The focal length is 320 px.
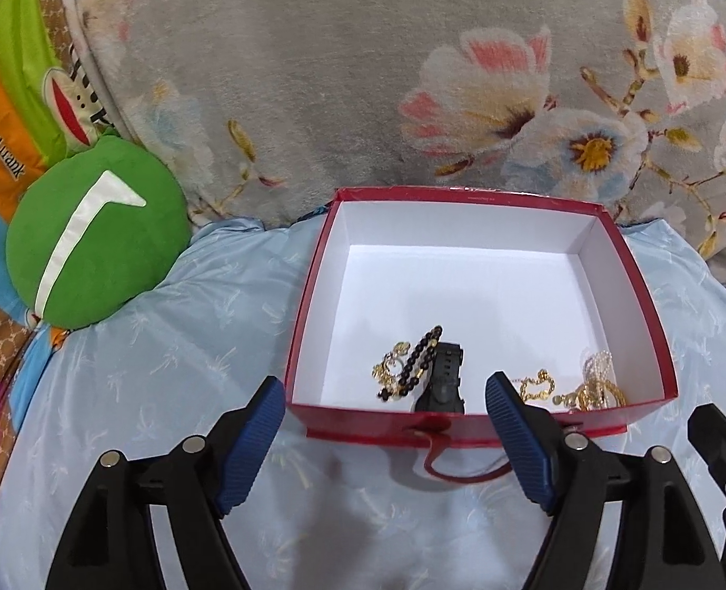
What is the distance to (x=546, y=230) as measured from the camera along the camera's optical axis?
0.35 metres

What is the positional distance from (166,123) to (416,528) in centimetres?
58.2

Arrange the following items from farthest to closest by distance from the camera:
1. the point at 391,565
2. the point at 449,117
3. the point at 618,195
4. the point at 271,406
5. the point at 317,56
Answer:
1. the point at 618,195
2. the point at 449,117
3. the point at 317,56
4. the point at 391,565
5. the point at 271,406

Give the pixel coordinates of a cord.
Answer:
(460, 478)

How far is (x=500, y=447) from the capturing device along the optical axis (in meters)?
0.25

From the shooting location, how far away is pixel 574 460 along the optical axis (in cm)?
5.9

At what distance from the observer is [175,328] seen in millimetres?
377

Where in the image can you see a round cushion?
[93,233]

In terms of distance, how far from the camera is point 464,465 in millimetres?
245

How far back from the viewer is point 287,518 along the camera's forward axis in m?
0.22

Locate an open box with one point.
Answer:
(481, 425)

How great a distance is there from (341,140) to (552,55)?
28.3 centimetres

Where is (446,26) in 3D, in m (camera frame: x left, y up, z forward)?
(-0.080, 0.272, 0.236)

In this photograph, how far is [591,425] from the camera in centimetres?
21.7

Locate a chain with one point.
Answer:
[536, 387]

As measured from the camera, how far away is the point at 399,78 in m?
0.30

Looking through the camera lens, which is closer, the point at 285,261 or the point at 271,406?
the point at 271,406

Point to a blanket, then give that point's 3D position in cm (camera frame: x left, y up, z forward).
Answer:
[331,80], at (4.0, 24.5, 31.3)

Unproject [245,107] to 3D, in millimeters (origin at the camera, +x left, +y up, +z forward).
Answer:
(155, 239, 348)

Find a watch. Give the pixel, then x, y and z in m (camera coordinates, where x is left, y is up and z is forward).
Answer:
(444,382), at (-0.068, -0.074, 0.263)

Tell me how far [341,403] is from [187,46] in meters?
0.46

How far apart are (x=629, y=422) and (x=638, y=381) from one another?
0.141 ft

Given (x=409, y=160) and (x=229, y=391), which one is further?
(x=409, y=160)
